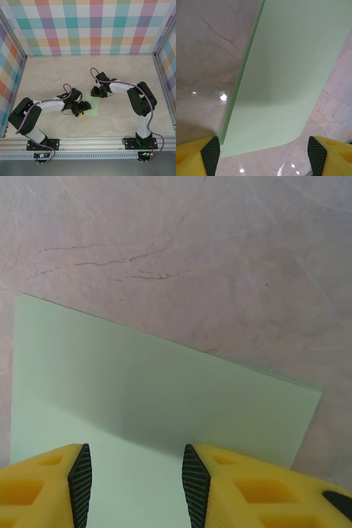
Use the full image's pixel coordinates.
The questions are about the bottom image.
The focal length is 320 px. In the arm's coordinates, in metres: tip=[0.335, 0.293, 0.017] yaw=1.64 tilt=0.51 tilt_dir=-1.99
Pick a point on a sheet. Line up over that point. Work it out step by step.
Sheet: pixel (146, 389)
Spot straight below the gripper: (147, 448)
Gap right in the image ≈ 0.000 m
Gap up in the image ≈ 0.020 m
Image right, in the arm's axes = (cos(yaw), sin(yaw)) = (cos(1.64), sin(1.64)) = (-0.069, 0.998)
Image up, in the arm's axes = (-sin(yaw), cos(yaw)) = (-0.998, -0.069)
Move = gap right * image right + gap up * image up = 0.000 * (-0.069, 0.998) + 0.020 * (-0.998, -0.069) = (-0.020, -0.001) m
Goal = tip + move = (0.335, 0.293) + (-0.020, -0.001) = (0.315, 0.292) m
Distance to move = sqrt((-0.020)^2 + (-0.001)^2) = 0.02002 m
Already lined up (within 0.02 m)? 0.02002 >= 0.02, so no
